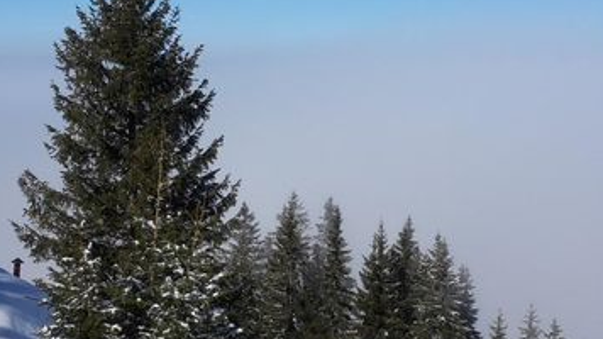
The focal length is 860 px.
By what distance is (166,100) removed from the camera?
71.2 feet

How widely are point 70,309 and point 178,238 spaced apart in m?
2.74

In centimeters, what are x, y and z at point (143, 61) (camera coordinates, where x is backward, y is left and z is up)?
(-2153, 395, 266)

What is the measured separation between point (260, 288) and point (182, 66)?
24.2m

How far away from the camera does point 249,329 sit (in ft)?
67.2

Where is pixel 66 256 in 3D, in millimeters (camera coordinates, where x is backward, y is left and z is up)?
(-19486, 5376, -1999)

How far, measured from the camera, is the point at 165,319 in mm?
17438

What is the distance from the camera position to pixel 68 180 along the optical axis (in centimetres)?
2109

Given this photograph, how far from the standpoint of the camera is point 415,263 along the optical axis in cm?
4892

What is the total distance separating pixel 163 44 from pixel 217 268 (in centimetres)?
655

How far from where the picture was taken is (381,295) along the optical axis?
1505 inches

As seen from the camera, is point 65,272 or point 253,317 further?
point 253,317

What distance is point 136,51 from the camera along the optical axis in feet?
70.4

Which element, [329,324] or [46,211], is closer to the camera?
[46,211]

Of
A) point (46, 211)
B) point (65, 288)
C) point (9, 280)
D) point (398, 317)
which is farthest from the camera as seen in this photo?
point (398, 317)

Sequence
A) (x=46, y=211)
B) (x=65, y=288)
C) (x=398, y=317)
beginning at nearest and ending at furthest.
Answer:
(x=65, y=288)
(x=46, y=211)
(x=398, y=317)

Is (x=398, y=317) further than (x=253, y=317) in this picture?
Yes

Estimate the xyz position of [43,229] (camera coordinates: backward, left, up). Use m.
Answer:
(-21.76, 6.60, -1.54)

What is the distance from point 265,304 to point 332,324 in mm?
3554

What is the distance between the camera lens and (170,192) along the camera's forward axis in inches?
824

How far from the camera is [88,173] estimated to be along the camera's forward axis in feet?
70.1

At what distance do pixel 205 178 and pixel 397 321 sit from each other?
18.6 metres

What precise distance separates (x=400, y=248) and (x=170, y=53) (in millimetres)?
20030
